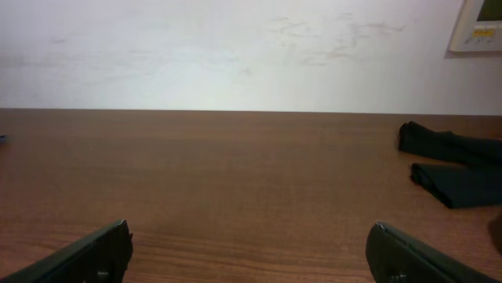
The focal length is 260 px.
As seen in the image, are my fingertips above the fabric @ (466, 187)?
No.

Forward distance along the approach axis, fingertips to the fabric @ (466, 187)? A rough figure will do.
The remaining forward travel before the fingers are even with the fabric @ (466, 187) is 9 in.

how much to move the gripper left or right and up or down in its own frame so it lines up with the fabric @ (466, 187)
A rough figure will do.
The in-plane displacement from the gripper axis to the fabric @ (466, 187) amounts to 12 in right and 5 in down.

